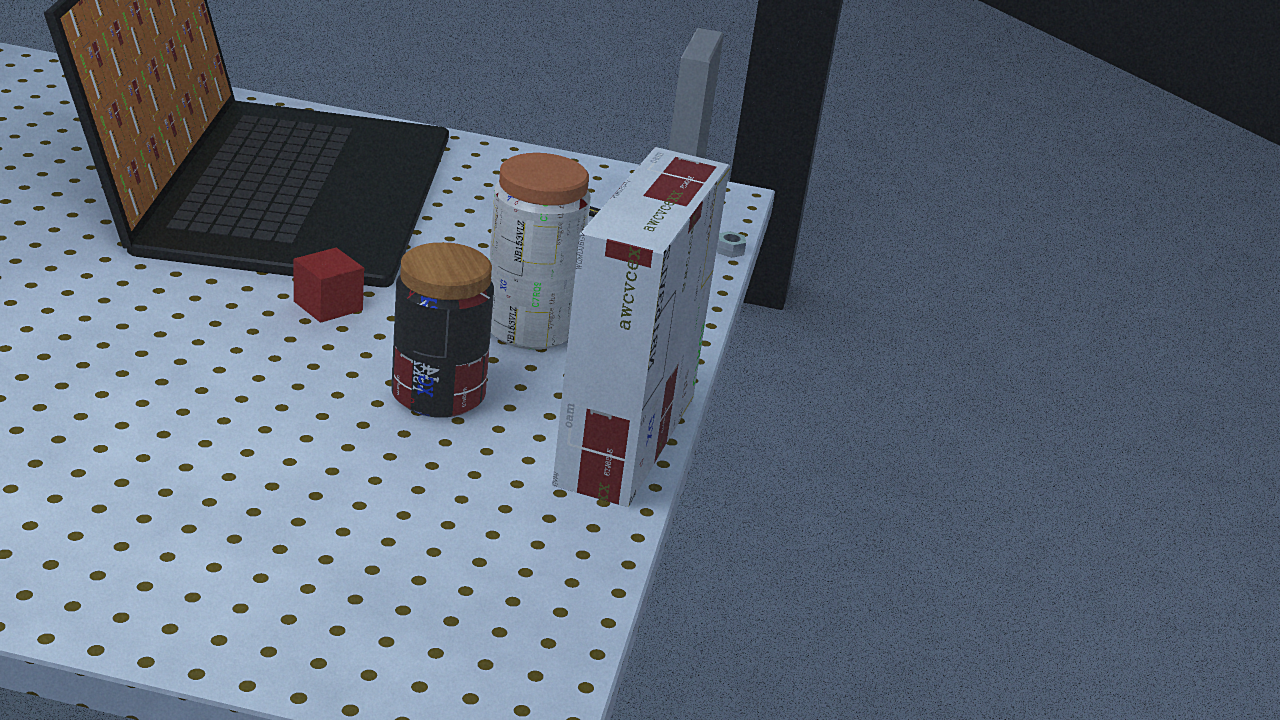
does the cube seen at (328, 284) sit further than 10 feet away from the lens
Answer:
no
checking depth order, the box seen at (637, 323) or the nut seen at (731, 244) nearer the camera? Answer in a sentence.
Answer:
The box sits closer.
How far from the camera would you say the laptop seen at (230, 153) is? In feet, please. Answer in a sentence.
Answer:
The laptop seen at (230, 153) sits about 5.1 feet away.
